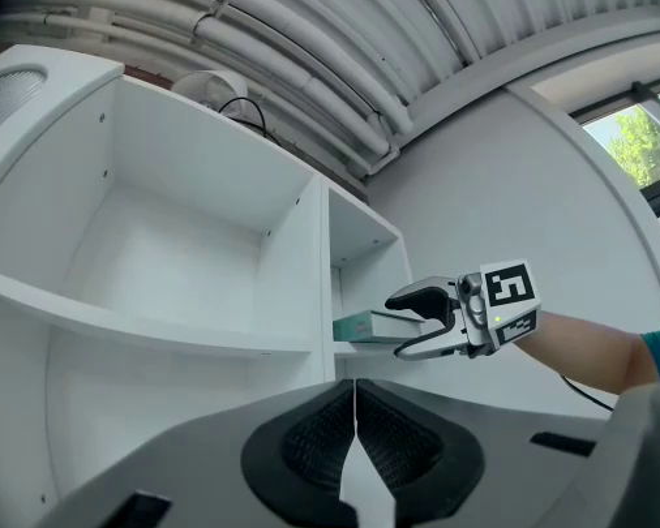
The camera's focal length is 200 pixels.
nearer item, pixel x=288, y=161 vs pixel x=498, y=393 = Pixel x=288, y=161.
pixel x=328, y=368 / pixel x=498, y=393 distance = 651 mm.
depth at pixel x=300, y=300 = 268 mm.
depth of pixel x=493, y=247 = 595 mm.
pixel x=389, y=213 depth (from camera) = 1068 mm.
